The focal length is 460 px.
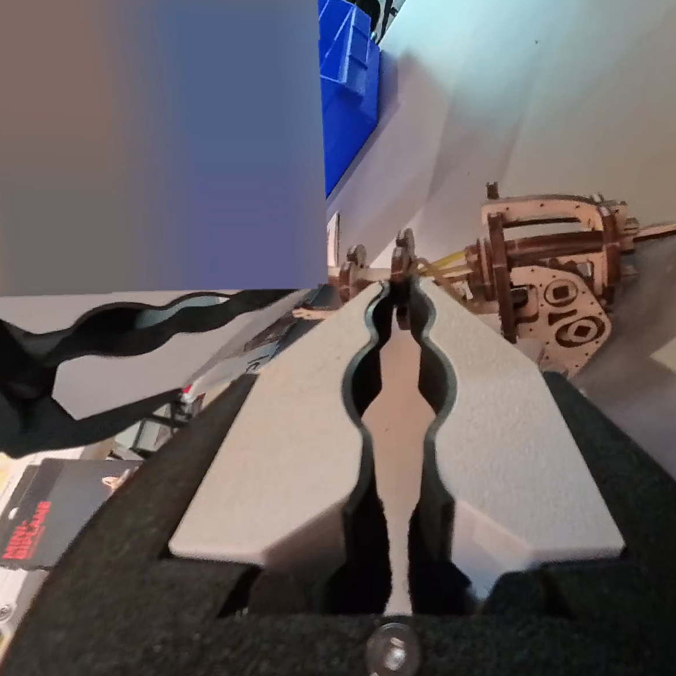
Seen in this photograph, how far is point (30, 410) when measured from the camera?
0.616ft

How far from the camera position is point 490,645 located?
4.9 centimetres

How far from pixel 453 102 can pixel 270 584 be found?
33.5 centimetres

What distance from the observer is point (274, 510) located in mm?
71

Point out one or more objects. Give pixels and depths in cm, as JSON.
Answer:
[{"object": "white table", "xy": [627, 49], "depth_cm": 17.4}, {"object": "blue bin", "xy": [348, 79], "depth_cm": 44.4}]

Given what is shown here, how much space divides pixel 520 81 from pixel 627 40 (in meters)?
0.072

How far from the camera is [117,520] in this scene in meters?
0.073

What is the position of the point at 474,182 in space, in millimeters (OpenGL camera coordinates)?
(78, 86, -249)

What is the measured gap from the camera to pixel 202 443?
8.5 centimetres

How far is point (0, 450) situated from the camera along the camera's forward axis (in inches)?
7.64

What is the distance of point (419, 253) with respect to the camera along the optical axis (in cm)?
28.0

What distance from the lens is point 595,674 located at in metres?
0.045

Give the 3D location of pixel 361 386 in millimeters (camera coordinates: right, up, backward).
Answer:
(6, -11, -100)
